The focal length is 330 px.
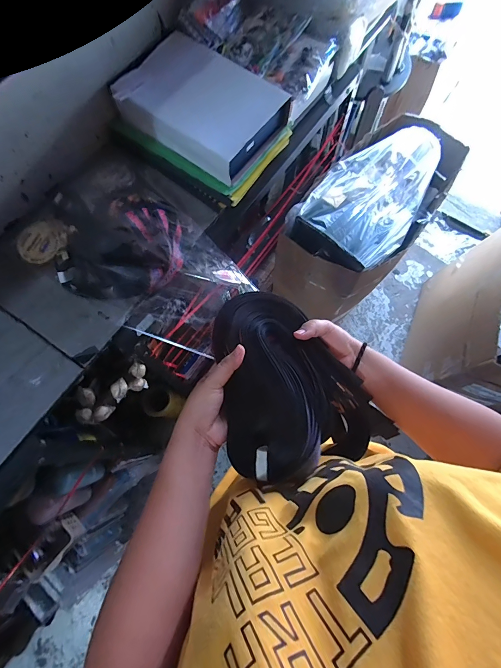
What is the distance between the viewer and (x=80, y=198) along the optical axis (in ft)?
2.136

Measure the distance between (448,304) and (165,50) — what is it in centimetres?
111.0

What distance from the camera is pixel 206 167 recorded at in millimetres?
649

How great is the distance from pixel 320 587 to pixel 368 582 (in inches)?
1.30

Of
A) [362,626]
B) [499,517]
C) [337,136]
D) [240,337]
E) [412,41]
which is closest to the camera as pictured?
[362,626]

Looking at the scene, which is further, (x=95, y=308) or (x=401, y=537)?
(x=95, y=308)

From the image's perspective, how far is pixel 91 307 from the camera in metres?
0.591

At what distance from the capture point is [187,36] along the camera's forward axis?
69.4 cm

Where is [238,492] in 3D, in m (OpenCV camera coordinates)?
(-0.013, 0.175, 0.360)

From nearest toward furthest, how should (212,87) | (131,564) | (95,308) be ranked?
(131,564), (95,308), (212,87)

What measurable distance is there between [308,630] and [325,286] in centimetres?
83.2

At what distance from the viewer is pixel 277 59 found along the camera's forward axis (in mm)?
690

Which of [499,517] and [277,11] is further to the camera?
[277,11]

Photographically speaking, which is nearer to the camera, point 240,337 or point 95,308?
point 240,337

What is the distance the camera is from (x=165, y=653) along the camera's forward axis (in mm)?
265

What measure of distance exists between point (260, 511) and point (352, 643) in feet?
0.445

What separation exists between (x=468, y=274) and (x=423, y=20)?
1.414 m

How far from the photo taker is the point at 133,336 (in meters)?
0.607

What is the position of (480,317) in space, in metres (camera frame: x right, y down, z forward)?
(0.614, -0.043, 0.871)

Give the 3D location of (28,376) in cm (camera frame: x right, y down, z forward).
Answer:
(-37.3, 7.1, 54.7)

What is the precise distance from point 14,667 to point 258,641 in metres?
1.494

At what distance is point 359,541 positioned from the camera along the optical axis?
21.8 cm

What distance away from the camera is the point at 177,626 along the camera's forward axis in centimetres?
27.9
